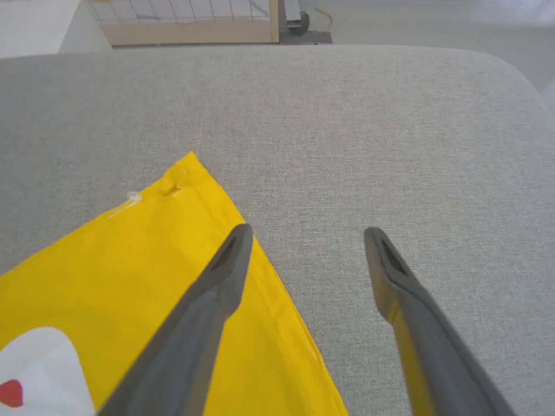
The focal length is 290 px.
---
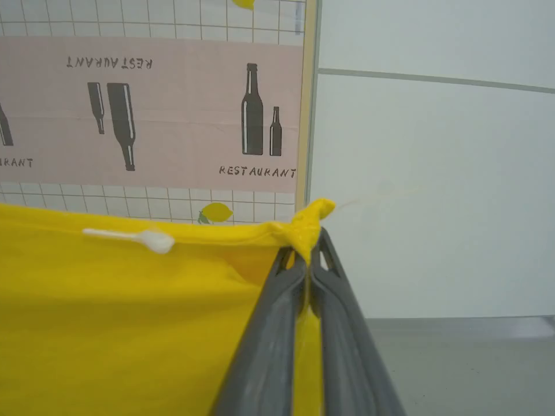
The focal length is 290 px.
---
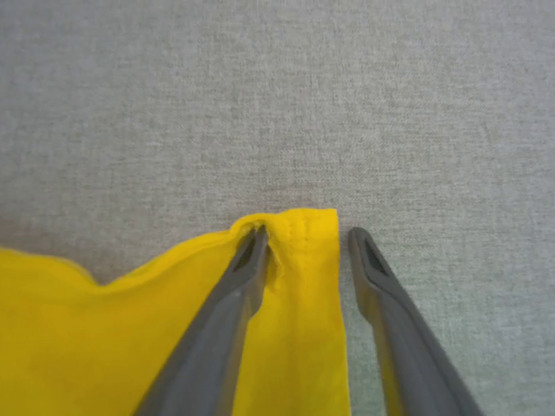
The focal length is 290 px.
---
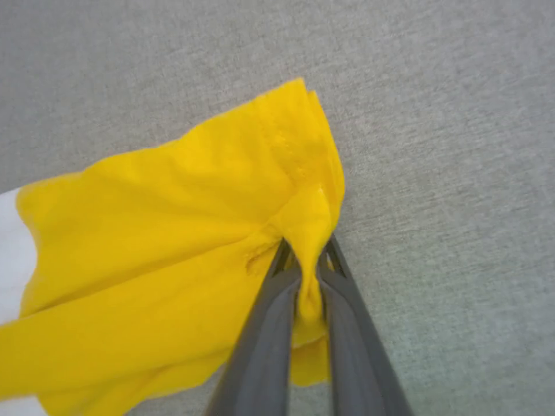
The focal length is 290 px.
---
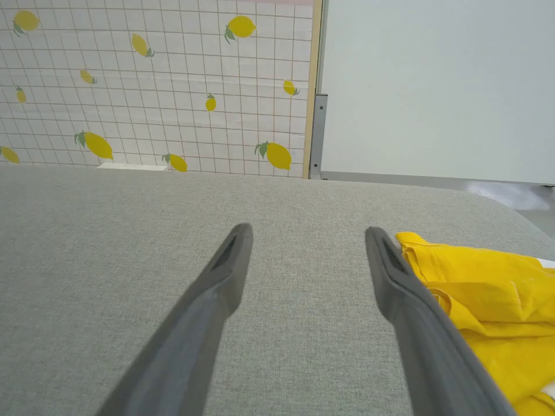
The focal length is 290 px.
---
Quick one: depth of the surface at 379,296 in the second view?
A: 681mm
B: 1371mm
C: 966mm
C

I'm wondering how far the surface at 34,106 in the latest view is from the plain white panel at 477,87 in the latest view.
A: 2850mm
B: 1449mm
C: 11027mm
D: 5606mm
B

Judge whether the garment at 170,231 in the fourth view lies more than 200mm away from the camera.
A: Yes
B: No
B

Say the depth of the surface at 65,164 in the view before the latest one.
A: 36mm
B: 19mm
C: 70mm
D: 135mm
D

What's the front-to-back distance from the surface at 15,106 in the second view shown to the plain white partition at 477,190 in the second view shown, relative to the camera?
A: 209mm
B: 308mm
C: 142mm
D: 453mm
A

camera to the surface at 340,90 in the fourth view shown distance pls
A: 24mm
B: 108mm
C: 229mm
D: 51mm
B

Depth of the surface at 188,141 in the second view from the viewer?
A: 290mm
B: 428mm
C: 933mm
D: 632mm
D

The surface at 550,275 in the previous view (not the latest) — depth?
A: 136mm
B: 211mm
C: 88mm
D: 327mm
C

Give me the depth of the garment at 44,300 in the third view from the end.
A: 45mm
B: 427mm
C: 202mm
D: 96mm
D

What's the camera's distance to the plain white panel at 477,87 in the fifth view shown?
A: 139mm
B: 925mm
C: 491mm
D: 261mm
B

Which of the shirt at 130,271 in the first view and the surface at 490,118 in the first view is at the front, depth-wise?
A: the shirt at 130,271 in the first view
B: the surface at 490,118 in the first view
A

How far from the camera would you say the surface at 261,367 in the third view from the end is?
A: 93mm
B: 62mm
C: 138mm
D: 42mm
A

